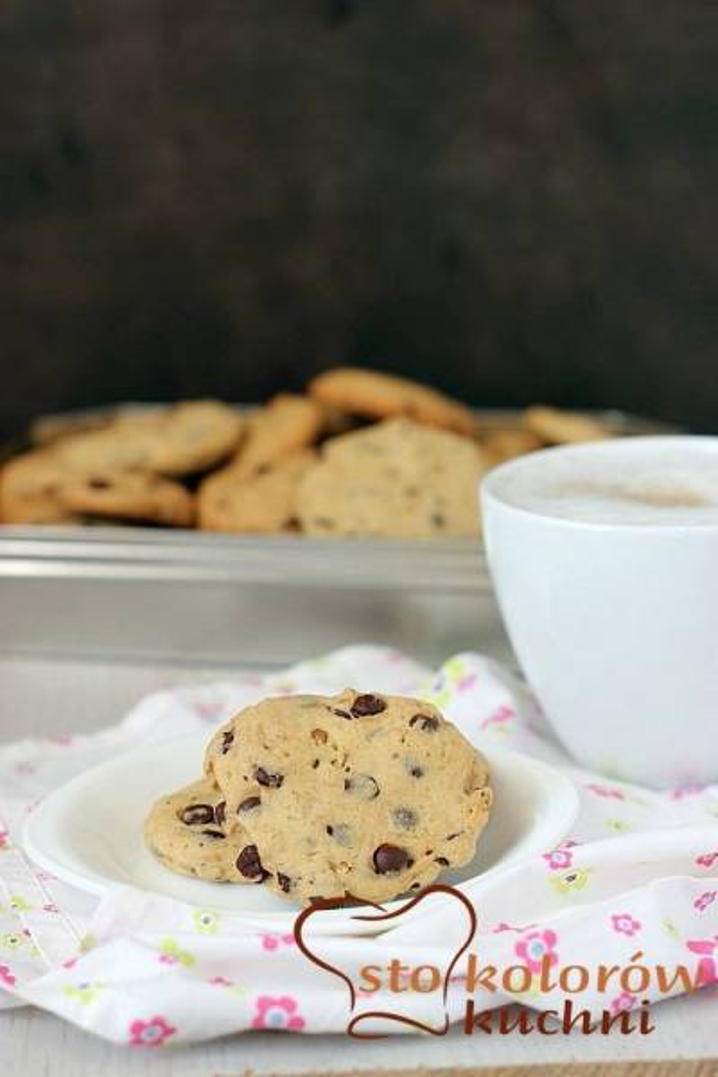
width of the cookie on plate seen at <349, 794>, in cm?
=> 7.3
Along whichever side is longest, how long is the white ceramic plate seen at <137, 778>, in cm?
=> 14.9
